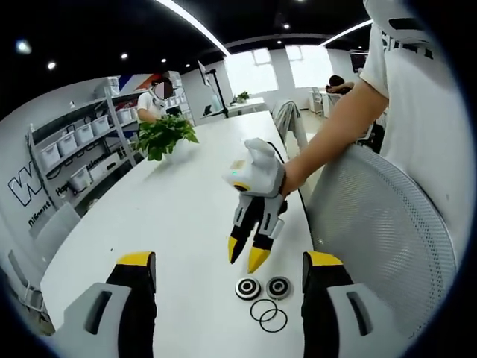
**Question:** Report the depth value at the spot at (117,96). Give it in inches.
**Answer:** about 71.8 inches

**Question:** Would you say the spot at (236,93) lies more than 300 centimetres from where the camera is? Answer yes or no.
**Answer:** yes

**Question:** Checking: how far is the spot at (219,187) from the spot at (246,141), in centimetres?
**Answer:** about 34.5 centimetres

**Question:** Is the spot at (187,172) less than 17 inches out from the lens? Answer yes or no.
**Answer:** no

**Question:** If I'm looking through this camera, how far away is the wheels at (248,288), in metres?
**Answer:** about 0.221 metres

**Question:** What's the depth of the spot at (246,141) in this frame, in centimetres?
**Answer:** about 22.7 centimetres

